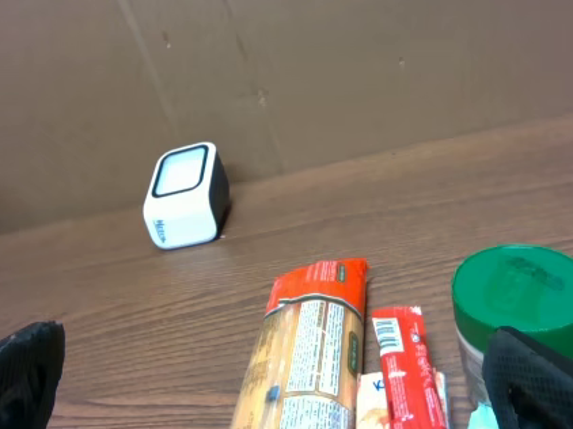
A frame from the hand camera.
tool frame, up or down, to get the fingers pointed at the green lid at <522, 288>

down

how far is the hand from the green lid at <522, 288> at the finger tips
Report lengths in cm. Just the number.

17.8

